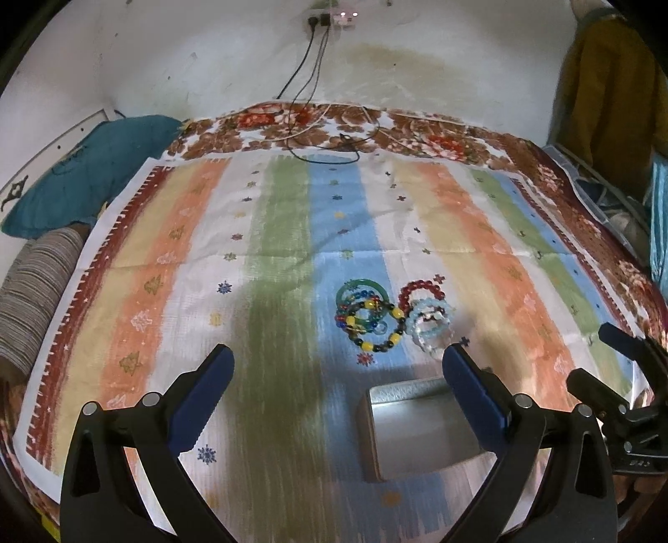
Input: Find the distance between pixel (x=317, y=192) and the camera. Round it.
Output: 21 in
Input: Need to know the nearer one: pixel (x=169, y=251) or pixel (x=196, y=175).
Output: pixel (x=169, y=251)
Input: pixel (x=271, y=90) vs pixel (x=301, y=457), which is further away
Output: pixel (x=271, y=90)
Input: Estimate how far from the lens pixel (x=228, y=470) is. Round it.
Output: 7 in
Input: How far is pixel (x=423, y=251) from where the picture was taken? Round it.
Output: 17 in
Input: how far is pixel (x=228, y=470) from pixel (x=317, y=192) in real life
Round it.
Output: 20 in
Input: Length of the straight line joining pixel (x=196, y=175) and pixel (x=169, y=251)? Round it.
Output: 12 in
